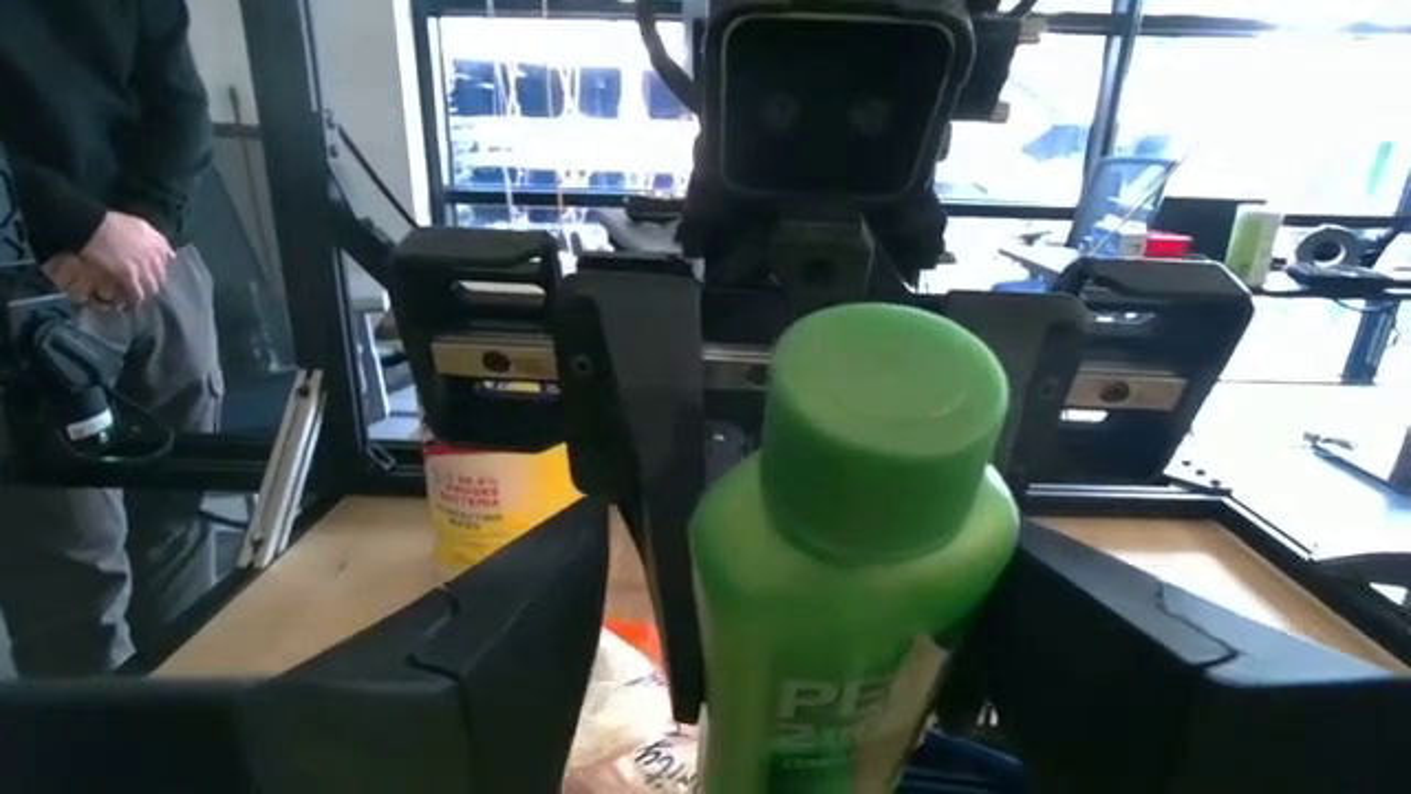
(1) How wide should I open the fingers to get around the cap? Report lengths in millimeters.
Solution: 21 mm.
